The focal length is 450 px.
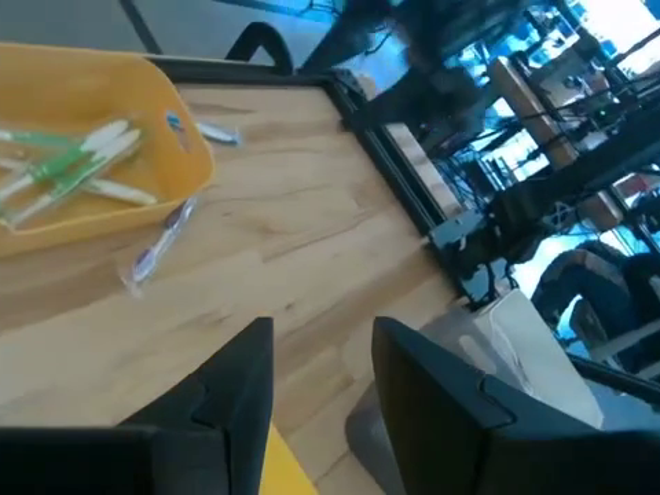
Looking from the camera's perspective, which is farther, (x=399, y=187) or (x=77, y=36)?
(x=77, y=36)

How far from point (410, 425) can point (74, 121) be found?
0.42 m

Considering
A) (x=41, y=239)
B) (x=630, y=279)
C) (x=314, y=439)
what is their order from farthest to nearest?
(x=630, y=279), (x=314, y=439), (x=41, y=239)

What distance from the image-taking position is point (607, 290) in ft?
6.83

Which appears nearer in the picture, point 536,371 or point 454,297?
point 536,371

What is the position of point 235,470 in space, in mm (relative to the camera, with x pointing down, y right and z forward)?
(31, -13, 60)

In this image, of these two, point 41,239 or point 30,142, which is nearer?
point 41,239

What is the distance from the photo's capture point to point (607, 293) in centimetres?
208.4

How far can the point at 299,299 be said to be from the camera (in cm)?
48.3

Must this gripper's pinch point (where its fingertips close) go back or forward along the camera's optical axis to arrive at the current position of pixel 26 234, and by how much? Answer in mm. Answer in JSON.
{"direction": "forward", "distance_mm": 172}

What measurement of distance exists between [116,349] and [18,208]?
13.1 cm

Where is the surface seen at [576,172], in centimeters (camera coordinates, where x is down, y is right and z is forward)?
(-9.4, 30.9, 58.8)

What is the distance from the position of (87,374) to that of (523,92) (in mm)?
1877

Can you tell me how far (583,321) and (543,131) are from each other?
3.223 feet

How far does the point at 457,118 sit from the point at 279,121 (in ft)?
1.07

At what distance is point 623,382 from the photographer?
0.61 meters

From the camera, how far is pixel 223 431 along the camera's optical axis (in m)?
0.06

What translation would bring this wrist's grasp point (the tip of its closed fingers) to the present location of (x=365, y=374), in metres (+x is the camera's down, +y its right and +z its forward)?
(0.119, 0.037, 0.380)

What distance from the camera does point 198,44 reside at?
6.809 feet

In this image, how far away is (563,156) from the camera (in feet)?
5.70

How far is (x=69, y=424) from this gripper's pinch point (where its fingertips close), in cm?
27.0

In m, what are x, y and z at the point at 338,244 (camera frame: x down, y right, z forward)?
(-0.004, 0.010, 0.575)

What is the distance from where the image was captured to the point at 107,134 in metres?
0.39

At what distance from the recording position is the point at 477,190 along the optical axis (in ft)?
9.24

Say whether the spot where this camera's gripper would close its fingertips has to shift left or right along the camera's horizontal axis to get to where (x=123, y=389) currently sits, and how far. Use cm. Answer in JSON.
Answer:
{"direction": "left", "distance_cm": 15.6}

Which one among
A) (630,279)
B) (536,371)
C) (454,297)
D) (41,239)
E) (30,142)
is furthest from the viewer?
(630,279)

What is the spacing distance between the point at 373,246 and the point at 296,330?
0.21 m
